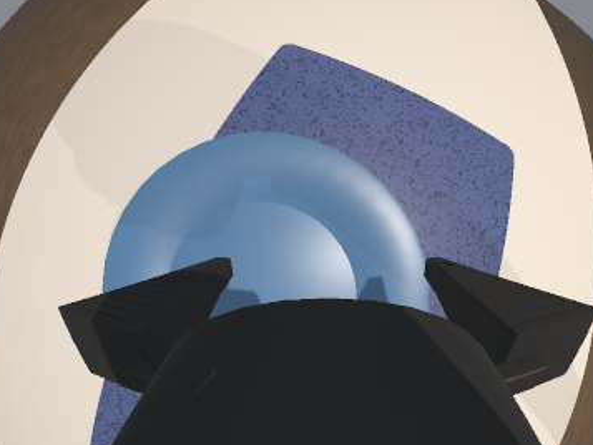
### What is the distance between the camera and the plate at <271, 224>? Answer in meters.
Roughly 0.167 meters.

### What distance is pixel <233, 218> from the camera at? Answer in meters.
The camera is 0.168 meters from pixel <233, 218>.

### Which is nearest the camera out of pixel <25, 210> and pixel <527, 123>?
Pixel <25, 210> is closer to the camera.

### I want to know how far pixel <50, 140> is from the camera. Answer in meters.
Looks like 0.182 meters.

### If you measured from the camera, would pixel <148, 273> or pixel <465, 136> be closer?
The closer one is pixel <148, 273>.

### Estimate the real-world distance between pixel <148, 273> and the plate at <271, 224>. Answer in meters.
About 0.083 meters apart.

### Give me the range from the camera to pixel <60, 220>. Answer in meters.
It's about 0.167 meters away.

